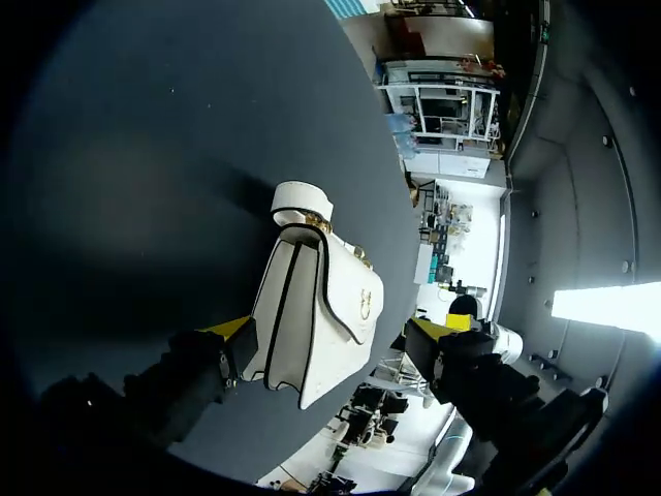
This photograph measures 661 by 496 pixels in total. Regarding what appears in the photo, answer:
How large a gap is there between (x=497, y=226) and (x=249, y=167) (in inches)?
252.04

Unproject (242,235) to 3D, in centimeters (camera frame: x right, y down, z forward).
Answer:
(-6.2, -0.7, 14.5)

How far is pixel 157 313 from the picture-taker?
9.1 cm

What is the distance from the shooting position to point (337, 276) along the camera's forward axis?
0.524 ft

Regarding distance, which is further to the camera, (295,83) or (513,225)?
(513,225)

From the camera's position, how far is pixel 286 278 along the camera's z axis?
0.500 feet

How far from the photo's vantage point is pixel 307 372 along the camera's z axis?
0.417 feet

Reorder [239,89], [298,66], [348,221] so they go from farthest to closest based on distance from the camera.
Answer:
1. [348,221]
2. [298,66]
3. [239,89]

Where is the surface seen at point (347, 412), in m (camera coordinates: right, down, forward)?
(0.184, 1.795, 1.843)

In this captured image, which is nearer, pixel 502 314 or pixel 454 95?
pixel 454 95

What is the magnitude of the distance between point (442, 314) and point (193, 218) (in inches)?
224.95

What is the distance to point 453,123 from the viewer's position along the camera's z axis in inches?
127.61

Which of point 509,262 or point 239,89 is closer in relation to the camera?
point 239,89

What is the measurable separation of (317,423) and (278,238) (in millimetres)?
386

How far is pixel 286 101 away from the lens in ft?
0.52

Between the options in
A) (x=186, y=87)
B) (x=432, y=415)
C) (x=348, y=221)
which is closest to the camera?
(x=186, y=87)

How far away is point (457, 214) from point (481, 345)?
6076 millimetres

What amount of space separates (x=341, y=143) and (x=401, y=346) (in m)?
4.43

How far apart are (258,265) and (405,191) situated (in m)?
0.65

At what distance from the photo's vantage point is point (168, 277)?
98 mm

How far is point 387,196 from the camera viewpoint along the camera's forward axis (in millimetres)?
490

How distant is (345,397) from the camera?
1.503 ft

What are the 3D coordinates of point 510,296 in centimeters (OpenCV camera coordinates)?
(441.5, 123.3, 389.5)
